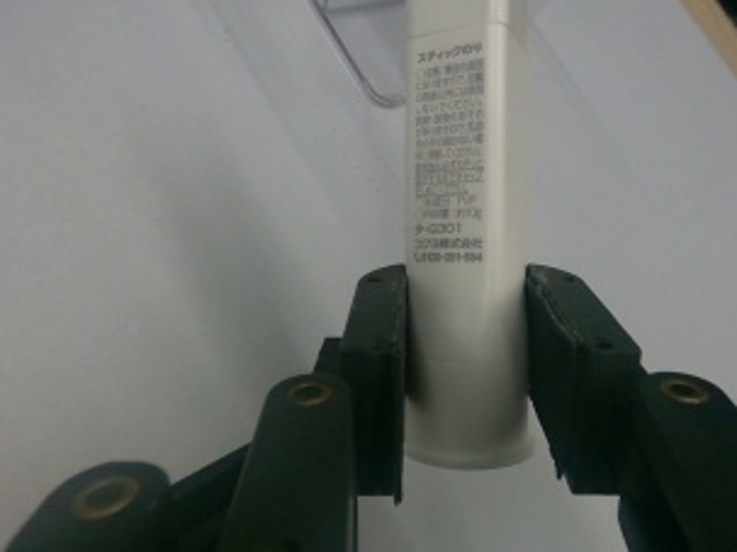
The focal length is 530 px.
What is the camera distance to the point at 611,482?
0.066m

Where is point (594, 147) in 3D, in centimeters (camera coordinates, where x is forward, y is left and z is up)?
(22.4, -10.0, 5.7)

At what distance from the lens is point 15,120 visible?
0.147 metres

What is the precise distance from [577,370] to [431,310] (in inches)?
1.02

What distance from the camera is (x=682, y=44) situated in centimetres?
28.1

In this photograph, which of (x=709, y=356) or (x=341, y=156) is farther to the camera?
(x=709, y=356)

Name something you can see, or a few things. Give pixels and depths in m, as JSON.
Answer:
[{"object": "white tube", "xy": [458, 217], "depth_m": 0.080}]

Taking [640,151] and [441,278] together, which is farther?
[640,151]

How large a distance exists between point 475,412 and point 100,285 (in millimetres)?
103

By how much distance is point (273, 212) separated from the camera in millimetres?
162

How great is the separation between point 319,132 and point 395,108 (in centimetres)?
3.2

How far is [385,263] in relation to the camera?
169mm

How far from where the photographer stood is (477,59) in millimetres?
78

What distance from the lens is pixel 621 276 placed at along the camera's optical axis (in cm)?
20.2

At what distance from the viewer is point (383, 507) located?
14.2 cm

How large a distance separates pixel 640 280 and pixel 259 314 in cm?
15.1

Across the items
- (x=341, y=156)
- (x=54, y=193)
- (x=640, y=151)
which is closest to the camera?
(x=54, y=193)

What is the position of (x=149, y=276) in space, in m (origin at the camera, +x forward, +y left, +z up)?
(0.144, 0.057, 0.000)
